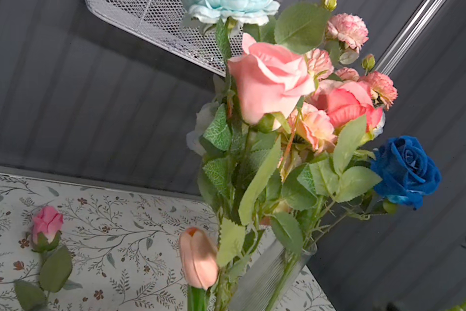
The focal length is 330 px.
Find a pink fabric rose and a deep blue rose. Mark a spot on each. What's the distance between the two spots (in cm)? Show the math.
Pink fabric rose: at (344, 99), depth: about 34.6 cm
Deep blue rose: at (409, 173), depth: about 32.7 cm
Offset in the image plane: about 9.0 cm
Depth offset = 34.6 - 32.7 = 1.9 cm
Distance = sqrt(offset in the image plane^2 + depth offset^2) = sqrt(9.0^2 + 1.9^2) = 9.2 cm
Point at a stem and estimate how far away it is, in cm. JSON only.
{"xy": [291, 263], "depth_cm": 32.9}
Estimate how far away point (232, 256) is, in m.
0.258
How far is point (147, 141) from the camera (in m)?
0.765
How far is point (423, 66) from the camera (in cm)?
85.8
